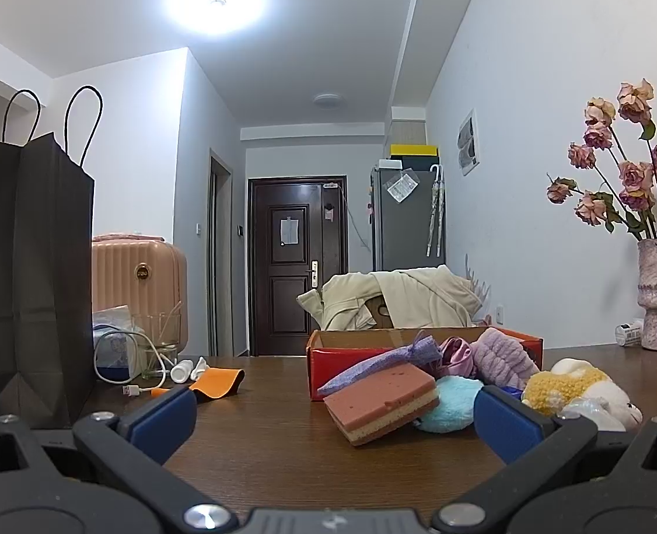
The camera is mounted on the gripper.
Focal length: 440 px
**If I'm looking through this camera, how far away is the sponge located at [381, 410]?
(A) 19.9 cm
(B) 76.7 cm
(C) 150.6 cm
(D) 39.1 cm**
D

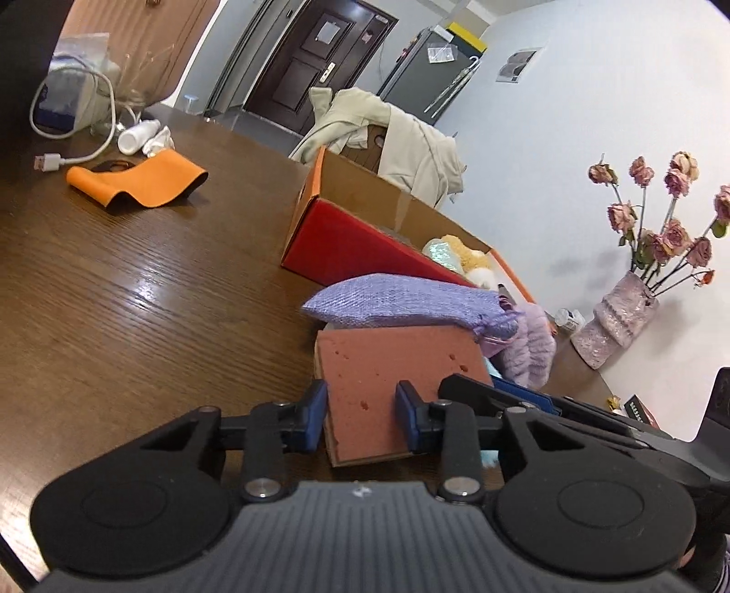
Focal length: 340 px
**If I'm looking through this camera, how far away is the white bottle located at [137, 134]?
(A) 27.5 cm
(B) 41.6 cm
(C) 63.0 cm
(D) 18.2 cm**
A

